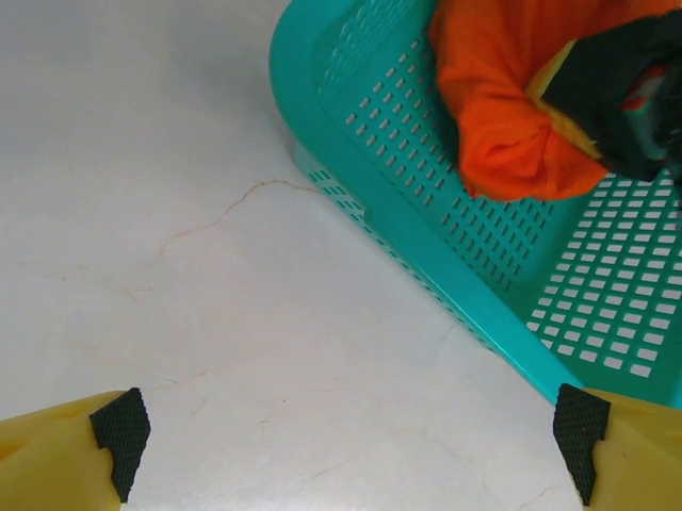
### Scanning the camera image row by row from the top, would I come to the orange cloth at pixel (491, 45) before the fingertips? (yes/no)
Yes.

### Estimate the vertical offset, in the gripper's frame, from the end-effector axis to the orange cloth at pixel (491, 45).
You'd move 7.7 cm up.

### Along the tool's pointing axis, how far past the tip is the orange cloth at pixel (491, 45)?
Something like 20.5 cm.

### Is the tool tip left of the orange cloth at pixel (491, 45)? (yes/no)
Yes.

